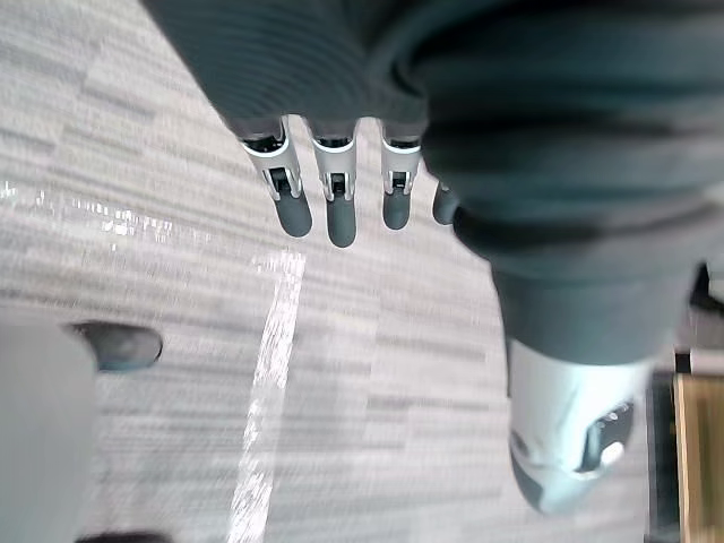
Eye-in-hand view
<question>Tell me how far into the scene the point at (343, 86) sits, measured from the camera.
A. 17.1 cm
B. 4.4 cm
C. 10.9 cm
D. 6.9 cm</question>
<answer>D. 6.9 cm</answer>
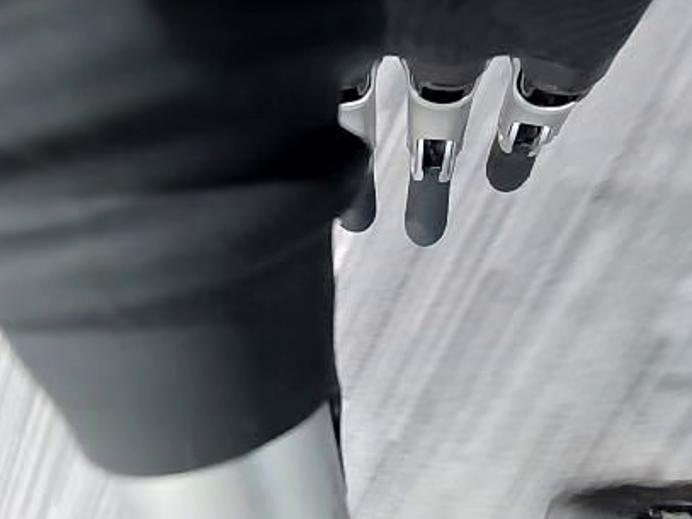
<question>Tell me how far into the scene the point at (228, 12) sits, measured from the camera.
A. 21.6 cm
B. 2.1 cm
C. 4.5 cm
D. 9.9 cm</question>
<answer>C. 4.5 cm</answer>
